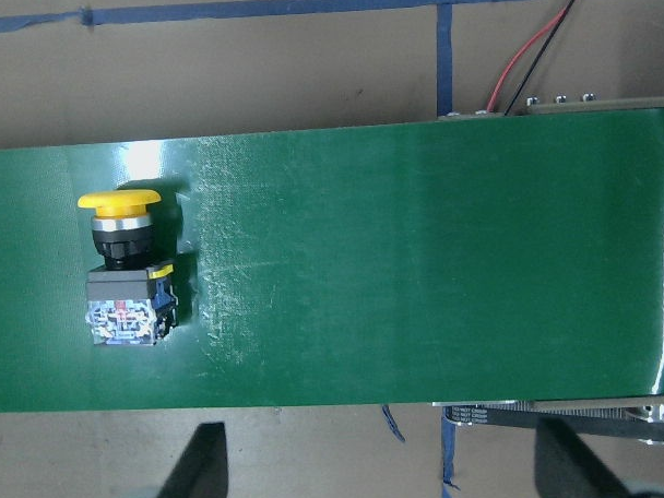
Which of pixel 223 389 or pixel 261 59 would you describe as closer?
pixel 223 389

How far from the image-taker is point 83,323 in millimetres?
290

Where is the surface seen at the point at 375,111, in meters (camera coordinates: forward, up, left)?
(0.332, 0.090, -0.028)

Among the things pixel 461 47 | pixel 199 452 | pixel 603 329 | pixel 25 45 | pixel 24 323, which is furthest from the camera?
pixel 25 45

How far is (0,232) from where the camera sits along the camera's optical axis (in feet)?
0.95

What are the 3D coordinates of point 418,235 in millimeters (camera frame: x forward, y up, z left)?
(271, 7, -46)

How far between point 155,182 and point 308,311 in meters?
0.11

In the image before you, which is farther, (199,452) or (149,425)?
(149,425)

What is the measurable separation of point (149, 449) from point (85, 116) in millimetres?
240

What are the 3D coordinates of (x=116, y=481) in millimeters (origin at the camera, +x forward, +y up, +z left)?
(375, -171, 159)

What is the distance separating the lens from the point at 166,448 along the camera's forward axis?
0.37m

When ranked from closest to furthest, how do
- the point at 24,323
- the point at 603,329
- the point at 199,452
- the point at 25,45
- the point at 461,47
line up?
1. the point at 199,452
2. the point at 603,329
3. the point at 24,323
4. the point at 461,47
5. the point at 25,45

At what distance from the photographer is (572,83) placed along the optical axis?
0.32m

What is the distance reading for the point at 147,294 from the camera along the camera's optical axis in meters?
0.26

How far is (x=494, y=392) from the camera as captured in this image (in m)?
0.27

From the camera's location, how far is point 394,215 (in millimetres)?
271

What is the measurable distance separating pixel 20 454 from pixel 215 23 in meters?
0.34

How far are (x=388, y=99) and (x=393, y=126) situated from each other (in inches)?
2.93

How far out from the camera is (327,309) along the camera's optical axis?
0.913ft

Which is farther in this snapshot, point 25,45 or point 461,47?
point 25,45

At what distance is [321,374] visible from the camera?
28.0cm

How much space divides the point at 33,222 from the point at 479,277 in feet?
0.82

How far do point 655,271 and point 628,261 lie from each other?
0.01 meters
